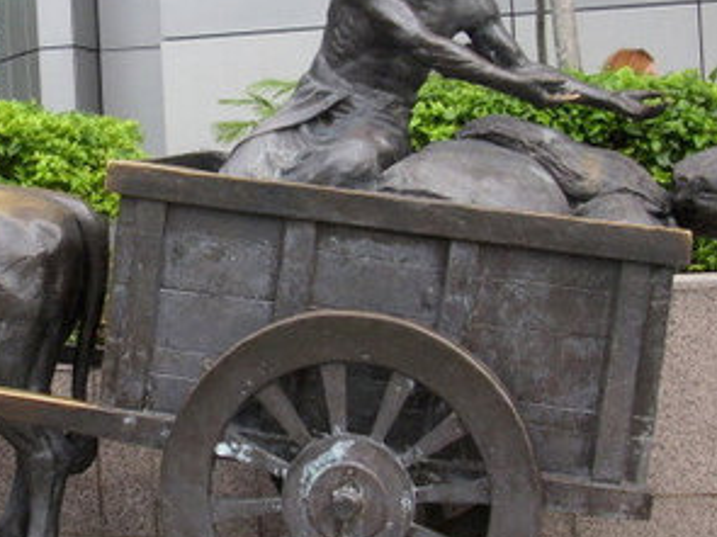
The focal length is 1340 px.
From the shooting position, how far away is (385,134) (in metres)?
4.25

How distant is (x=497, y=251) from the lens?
366 centimetres

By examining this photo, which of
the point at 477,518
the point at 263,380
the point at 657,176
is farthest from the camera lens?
the point at 657,176

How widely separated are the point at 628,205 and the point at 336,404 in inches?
39.3

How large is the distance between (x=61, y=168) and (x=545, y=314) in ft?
10.0

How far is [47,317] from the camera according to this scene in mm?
4248

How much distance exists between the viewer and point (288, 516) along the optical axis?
3.74 m

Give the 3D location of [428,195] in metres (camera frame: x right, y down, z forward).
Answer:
(0.19, -0.21, 3.84)

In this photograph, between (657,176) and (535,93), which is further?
(657,176)

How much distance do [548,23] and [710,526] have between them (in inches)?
288

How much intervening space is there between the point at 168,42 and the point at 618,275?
953cm

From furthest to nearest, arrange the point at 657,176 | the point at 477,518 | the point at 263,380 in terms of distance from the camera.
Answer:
the point at 657,176, the point at 477,518, the point at 263,380

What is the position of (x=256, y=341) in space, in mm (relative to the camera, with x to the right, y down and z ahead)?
(-277, 197, 3646)

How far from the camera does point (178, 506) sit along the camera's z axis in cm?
376

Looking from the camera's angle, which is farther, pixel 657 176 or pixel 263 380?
pixel 657 176

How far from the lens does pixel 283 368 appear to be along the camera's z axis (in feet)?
12.0

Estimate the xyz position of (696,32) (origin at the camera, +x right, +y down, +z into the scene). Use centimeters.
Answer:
(294, -208, 1218)

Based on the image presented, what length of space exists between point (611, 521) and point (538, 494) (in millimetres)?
1542

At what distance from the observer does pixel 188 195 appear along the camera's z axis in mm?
3628

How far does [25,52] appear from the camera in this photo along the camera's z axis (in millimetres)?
12807

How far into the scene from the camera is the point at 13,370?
4.22 meters

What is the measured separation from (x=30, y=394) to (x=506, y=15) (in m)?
8.94

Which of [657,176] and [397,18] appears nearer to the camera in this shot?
[397,18]
